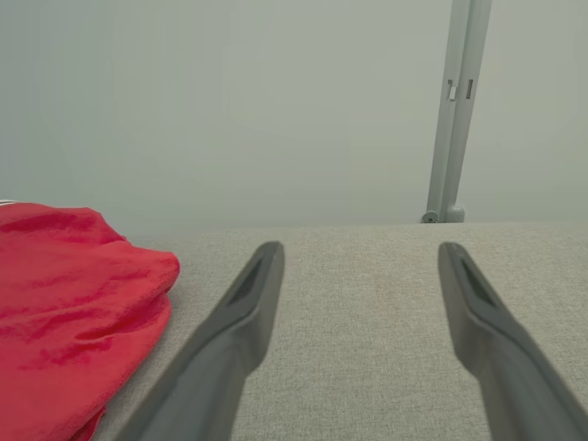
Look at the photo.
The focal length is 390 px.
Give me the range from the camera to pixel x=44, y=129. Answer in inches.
I'd estimate 29.1 inches.

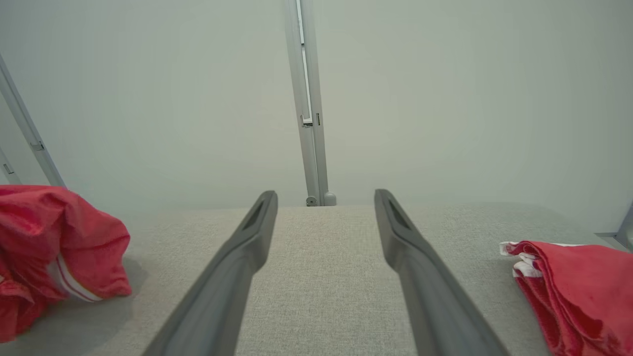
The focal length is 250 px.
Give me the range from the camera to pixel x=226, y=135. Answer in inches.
I'd estimate 29.8 inches.

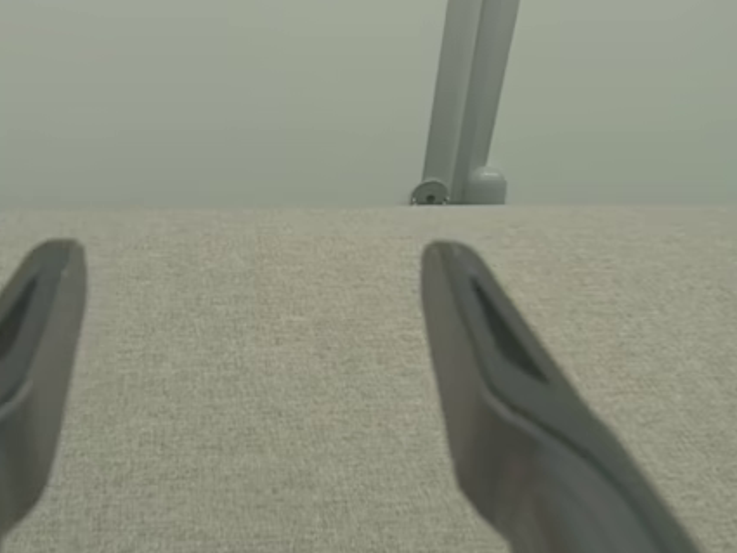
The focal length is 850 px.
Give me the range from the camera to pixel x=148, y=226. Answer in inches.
I'd estimate 17.5 inches.

